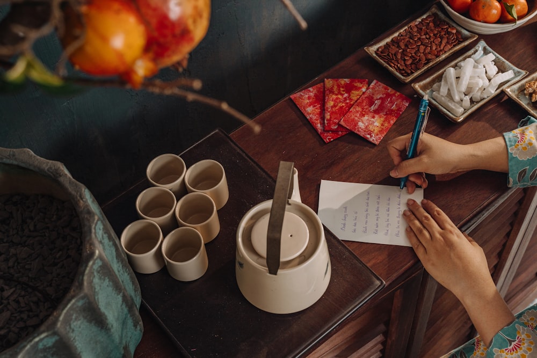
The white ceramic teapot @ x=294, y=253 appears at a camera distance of 3.4 ft.
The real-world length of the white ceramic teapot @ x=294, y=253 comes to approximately 0.7 ft.
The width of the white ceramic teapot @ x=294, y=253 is 0.4 ft.
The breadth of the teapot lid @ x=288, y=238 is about 0.3 ft.
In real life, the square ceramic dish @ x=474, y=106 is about 0.6 ft long.
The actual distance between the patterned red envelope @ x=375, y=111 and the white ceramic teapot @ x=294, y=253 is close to 1.4 ft.
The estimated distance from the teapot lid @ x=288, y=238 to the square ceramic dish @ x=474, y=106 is 1.6 ft.
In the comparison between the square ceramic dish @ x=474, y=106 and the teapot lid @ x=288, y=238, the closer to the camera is the teapot lid.
